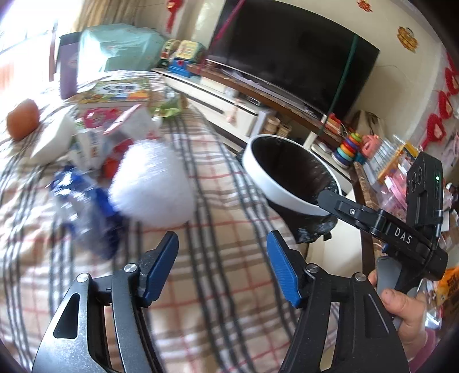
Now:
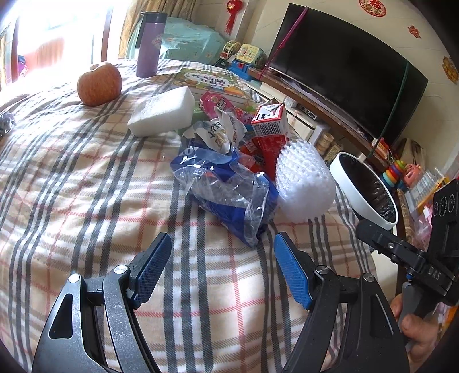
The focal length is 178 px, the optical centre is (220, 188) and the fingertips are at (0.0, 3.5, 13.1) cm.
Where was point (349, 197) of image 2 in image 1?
[260, 185]
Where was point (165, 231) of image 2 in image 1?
[49, 247]
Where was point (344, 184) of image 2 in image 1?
[255, 171]
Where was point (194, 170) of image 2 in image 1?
[54, 193]
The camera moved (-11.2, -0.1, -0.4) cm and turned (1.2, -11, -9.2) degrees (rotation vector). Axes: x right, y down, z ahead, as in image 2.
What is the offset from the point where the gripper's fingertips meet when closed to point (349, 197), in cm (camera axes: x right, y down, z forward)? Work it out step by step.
Same point in image 1: (260, 185)
Lens distortion: too large to triangulate
Estimated depth ≈ 24.2 cm
Right of the camera ≈ 21.7 cm
Down from the camera ≈ 1.4 cm
Offset = (right, down, depth) - fingertips = (21.7, 1.4, 24.2) - (0.0, 3.5, 13.1) = (21.7, -2.1, 11.1) cm
Between the fingers? no
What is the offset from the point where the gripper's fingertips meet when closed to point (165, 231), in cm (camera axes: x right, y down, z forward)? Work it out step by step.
Same point in image 1: (49, 247)
Lens distortion: too large to triangulate
Estimated depth ≈ 14.2 cm
Right of the camera ≈ -4.7 cm
Down from the camera ≈ 3.6 cm
Offset = (right, down, depth) - fingertips = (-4.7, 3.6, 14.2) - (0.0, 3.5, 13.1) = (-4.7, 0.1, 1.1) cm
Between the fingers? maybe
